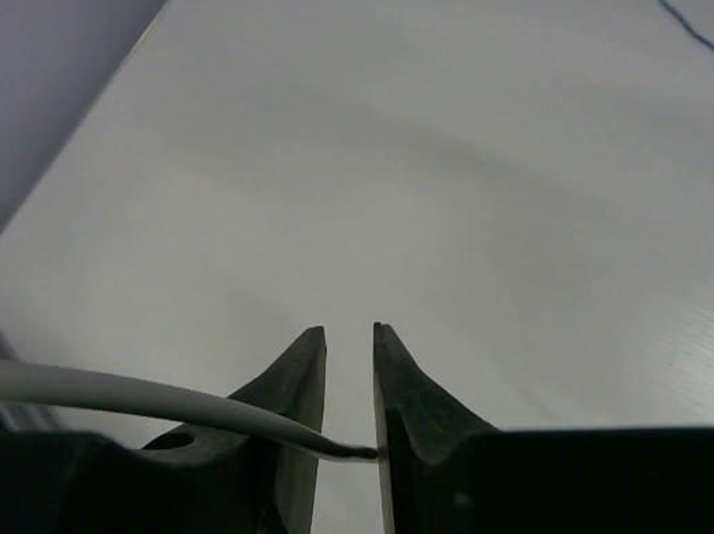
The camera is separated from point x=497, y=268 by 34 cm.
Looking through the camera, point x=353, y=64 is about 46 cm away.
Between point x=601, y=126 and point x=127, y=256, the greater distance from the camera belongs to point x=127, y=256.
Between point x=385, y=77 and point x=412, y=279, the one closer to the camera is point x=412, y=279.
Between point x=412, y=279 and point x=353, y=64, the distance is 21 cm.
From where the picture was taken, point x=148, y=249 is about 49 cm away.
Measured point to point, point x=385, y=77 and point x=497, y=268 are 20 cm apart.
